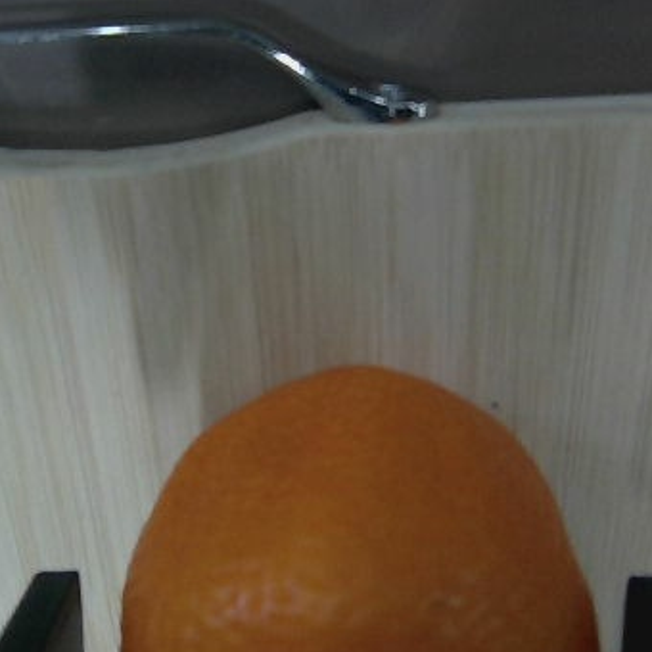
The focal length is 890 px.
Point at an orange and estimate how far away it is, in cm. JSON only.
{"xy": [357, 589], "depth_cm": 12.3}
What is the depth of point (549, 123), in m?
0.146
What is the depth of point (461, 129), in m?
0.147
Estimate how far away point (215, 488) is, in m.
0.145
